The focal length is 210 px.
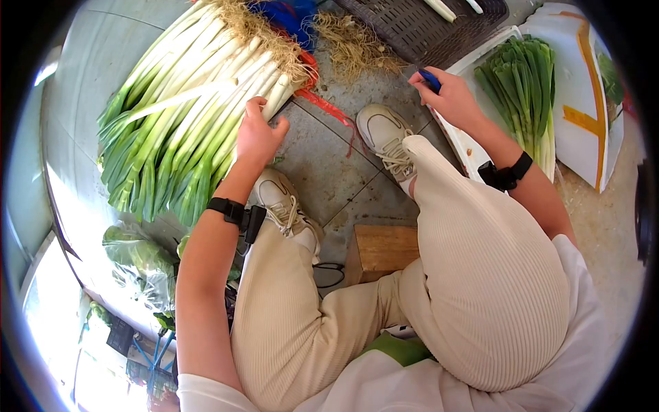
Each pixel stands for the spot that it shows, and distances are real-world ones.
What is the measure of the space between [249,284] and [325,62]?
0.47 metres

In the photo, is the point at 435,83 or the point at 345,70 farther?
the point at 345,70

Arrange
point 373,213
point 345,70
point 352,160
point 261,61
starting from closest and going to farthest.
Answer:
point 261,61 < point 345,70 < point 352,160 < point 373,213

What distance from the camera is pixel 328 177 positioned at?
1.818ft

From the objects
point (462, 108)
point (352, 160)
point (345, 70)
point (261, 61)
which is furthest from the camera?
point (352, 160)

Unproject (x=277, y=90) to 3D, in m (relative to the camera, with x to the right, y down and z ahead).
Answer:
(-0.097, -0.228, 0.334)

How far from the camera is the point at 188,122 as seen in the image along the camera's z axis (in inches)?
13.35

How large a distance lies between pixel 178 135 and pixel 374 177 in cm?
50.2

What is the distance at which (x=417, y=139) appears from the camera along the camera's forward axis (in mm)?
307

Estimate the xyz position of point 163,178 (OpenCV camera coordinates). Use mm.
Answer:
(-400, -84, 389)

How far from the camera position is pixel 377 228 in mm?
638

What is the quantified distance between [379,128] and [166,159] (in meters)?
0.49

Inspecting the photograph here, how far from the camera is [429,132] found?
1.582 ft

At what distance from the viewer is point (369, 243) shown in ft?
1.92

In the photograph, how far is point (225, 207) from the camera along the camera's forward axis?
0.31 metres

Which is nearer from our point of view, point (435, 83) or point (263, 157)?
point (435, 83)

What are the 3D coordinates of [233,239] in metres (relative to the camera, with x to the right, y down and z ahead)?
(-0.163, 0.044, 0.331)

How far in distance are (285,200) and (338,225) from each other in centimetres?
20.0

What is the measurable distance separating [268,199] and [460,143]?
531 millimetres

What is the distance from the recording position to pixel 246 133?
0.34m

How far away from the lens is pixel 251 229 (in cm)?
36.4

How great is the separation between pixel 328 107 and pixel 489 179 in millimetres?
376
